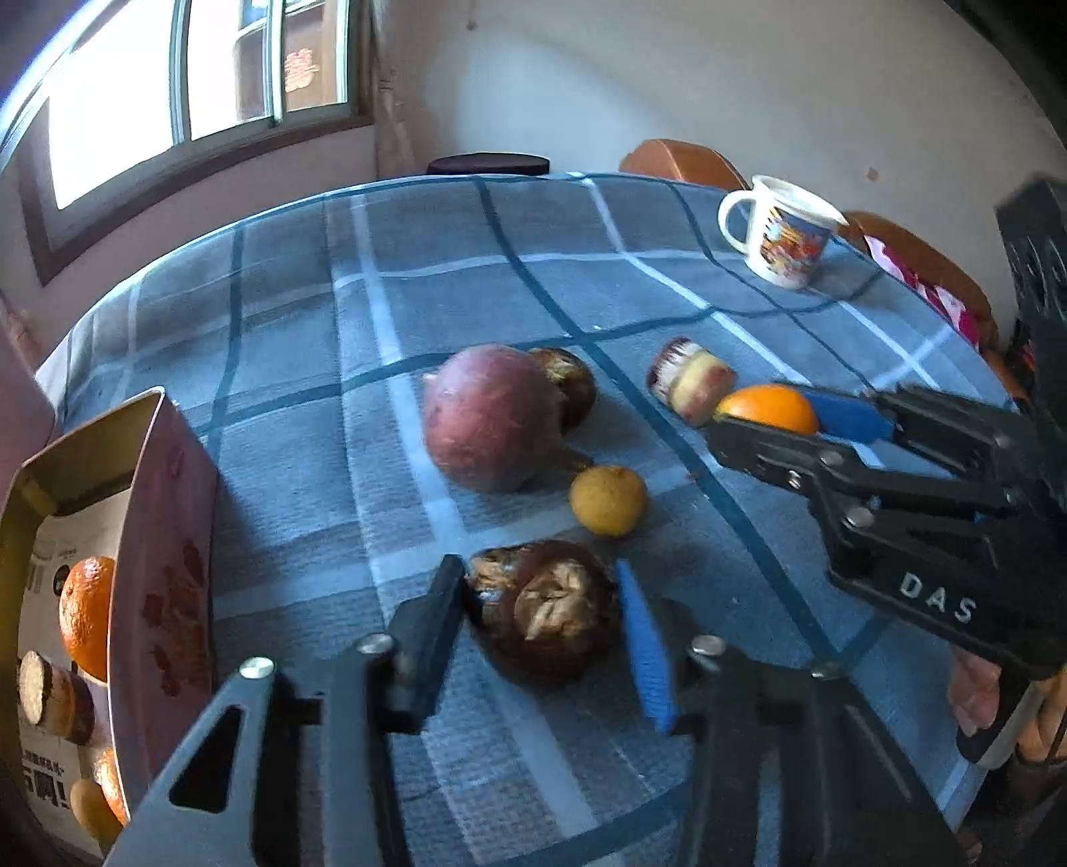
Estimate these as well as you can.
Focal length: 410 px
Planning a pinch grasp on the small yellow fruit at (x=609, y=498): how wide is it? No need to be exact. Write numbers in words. One inch.
